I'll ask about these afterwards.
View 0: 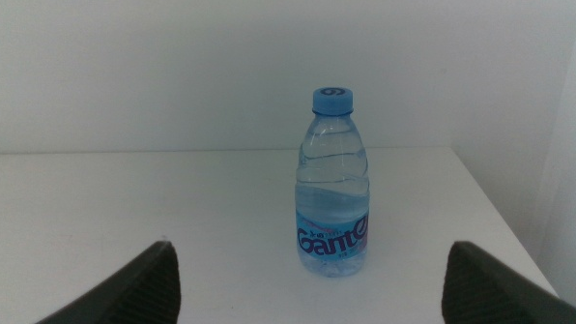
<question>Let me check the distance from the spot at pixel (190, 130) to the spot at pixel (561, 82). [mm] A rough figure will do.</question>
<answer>About 524 millimetres</answer>
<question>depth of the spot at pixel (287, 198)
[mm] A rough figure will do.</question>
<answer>About 525 millimetres</answer>
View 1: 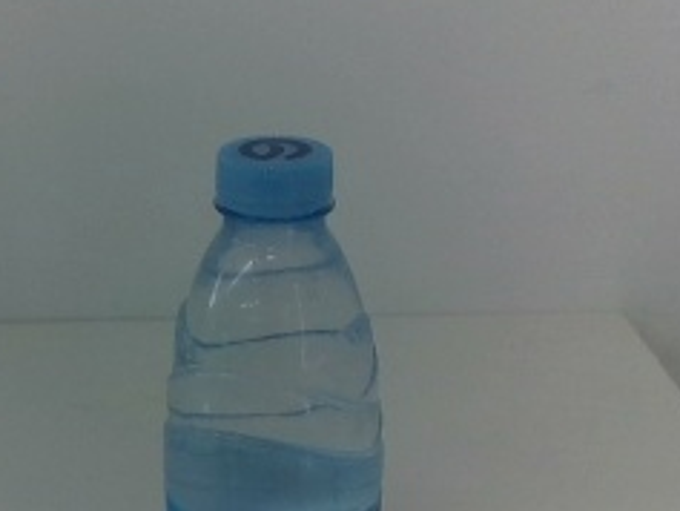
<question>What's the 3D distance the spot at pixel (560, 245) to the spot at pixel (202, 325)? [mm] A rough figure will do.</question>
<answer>About 343 millimetres</answer>
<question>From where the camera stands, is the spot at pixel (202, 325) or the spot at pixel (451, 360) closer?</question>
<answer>The spot at pixel (202, 325)</answer>
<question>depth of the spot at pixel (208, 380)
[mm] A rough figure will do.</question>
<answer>About 355 millimetres</answer>
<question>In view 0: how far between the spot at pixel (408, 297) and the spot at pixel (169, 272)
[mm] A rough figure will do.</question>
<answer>About 303 millimetres</answer>
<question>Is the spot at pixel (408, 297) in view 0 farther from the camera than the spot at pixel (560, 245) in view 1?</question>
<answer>No</answer>
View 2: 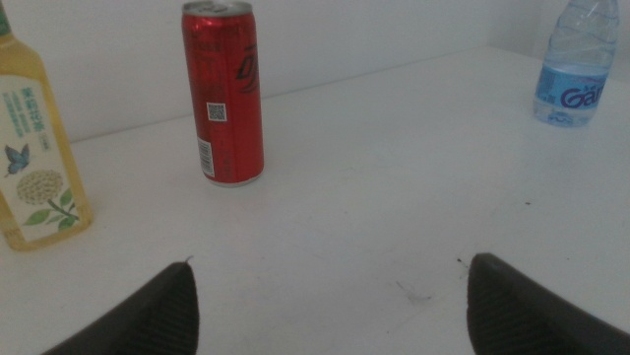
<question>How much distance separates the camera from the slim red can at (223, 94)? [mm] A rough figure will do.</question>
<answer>About 346 millimetres</answer>
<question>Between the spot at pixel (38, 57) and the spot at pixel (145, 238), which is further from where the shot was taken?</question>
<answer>The spot at pixel (145, 238)</answer>
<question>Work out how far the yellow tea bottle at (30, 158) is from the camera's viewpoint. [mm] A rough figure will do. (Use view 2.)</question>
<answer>About 298 millimetres</answer>
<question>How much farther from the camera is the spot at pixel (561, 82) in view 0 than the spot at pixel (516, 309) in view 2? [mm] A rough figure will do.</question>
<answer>514 millimetres</answer>
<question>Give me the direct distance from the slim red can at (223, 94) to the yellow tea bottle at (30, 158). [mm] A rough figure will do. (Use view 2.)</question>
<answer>About 138 millimetres</answer>
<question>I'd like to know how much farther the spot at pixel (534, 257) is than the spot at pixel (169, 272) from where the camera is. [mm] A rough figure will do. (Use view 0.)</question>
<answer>About 567 millimetres</answer>
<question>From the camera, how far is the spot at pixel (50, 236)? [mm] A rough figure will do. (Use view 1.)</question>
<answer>About 631 millimetres</answer>
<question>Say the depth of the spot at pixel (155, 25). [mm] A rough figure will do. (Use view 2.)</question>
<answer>About 482 millimetres</answer>
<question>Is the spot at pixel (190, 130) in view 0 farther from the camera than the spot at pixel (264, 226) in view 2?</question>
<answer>Yes</answer>
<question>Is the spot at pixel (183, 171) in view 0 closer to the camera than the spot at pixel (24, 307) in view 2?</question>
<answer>No</answer>
